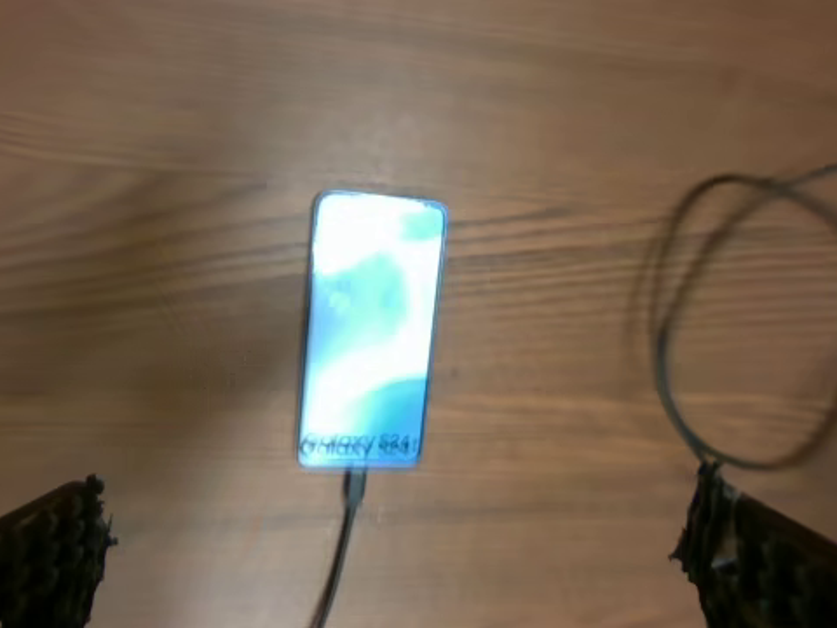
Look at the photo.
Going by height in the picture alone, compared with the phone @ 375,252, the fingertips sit lower.
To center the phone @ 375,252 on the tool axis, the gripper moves 0.2 cm to the left and 3.6 cm down.
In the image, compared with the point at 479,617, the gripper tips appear higher.
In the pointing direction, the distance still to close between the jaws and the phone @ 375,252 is 23.0 cm.
